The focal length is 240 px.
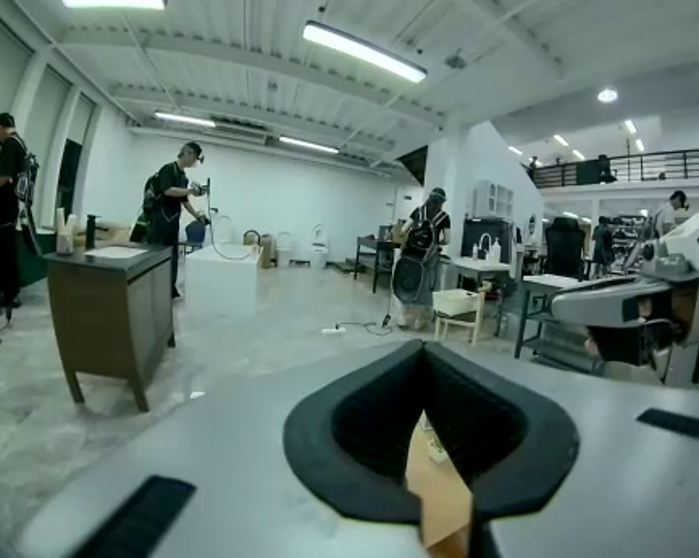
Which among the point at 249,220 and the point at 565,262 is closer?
the point at 565,262

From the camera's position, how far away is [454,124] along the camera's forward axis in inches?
106.21

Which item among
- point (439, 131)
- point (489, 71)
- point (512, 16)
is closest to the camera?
point (512, 16)

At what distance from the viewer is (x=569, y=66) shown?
1.047 metres

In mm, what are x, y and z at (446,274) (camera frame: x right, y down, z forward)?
(1253, -24, 3042)

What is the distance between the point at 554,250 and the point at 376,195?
14.178ft

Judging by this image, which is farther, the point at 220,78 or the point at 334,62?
the point at 220,78

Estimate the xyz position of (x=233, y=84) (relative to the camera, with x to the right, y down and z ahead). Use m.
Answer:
(-1.947, -2.750, 2.954)

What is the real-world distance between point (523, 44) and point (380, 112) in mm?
2536

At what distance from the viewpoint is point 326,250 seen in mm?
5777

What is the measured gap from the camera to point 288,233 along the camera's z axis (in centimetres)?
557.0

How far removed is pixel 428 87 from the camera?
7.522 feet

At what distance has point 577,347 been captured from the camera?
1519 millimetres

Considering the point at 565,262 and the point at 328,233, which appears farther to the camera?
the point at 328,233

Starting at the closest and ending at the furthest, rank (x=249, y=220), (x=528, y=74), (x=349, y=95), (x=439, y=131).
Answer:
(x=528, y=74)
(x=349, y=95)
(x=439, y=131)
(x=249, y=220)

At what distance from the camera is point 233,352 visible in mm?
1951

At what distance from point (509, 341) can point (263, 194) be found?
208.96 inches

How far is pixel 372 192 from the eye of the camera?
18.885ft

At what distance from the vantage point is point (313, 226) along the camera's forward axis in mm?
5678

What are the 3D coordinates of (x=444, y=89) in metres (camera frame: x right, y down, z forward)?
(1.054, -2.296, 2.225)

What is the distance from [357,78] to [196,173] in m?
4.069

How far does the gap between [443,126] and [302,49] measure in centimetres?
217.3

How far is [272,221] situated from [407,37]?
14.985ft
